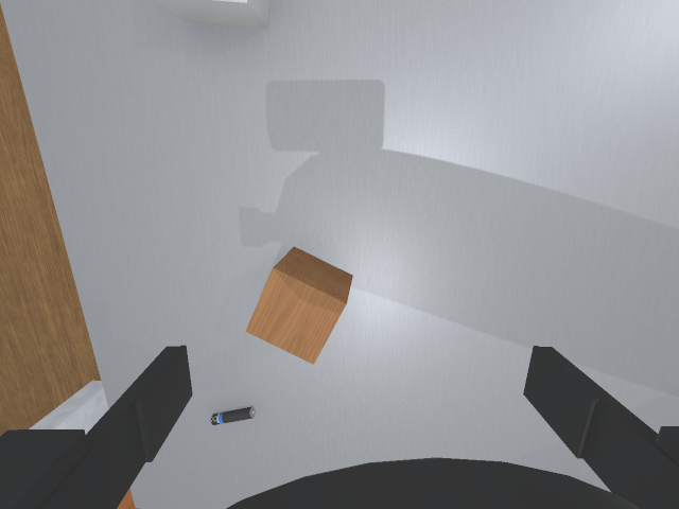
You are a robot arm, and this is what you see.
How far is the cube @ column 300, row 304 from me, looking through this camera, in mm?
213 millimetres

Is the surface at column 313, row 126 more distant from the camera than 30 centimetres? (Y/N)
N

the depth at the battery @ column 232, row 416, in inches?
12.1 inches

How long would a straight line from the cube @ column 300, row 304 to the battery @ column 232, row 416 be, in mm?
174 millimetres

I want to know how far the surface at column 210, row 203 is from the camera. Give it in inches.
10.1 inches

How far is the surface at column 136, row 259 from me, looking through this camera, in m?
0.281 metres

